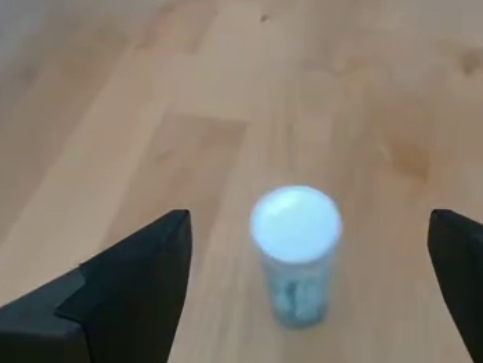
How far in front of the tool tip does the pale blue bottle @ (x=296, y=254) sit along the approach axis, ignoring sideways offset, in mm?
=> 12 millimetres
